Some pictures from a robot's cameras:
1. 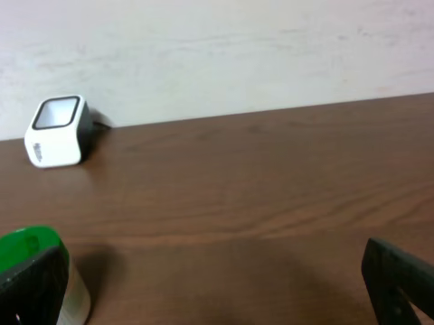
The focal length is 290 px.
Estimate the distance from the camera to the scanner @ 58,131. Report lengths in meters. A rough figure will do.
0.46 meters
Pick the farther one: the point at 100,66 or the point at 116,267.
the point at 100,66
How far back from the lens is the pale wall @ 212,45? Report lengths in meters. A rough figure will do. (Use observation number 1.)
0.54 meters
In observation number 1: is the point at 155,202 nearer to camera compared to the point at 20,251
nope
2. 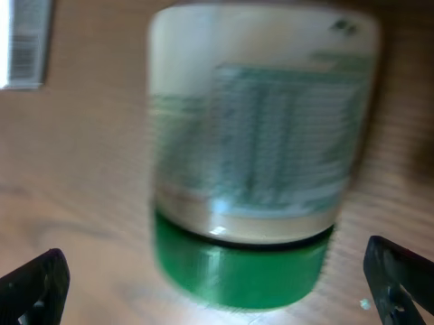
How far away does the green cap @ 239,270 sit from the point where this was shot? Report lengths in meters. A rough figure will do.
0.09 meters
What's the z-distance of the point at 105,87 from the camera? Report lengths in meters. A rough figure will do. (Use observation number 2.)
0.16 meters
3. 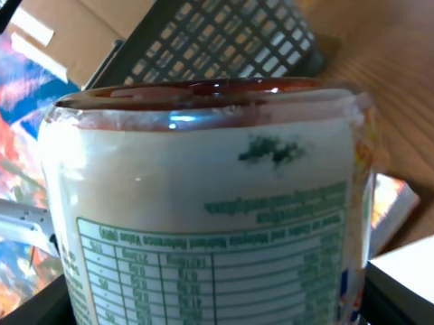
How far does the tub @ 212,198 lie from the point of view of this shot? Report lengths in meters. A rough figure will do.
0.05 meters
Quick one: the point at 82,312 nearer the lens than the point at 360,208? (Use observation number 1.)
yep
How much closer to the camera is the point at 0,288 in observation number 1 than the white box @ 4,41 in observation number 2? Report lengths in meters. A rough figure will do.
0.09 meters
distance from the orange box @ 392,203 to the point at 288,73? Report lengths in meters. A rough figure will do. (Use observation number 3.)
0.32 meters
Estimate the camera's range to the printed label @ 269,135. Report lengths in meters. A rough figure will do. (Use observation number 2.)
0.07 meters
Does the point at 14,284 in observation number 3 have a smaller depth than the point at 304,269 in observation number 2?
nope
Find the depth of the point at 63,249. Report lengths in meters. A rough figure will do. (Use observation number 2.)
0.23 meters
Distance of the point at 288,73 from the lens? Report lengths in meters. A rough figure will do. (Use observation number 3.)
0.50 meters
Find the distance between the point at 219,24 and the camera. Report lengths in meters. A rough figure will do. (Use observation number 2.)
0.07 meters
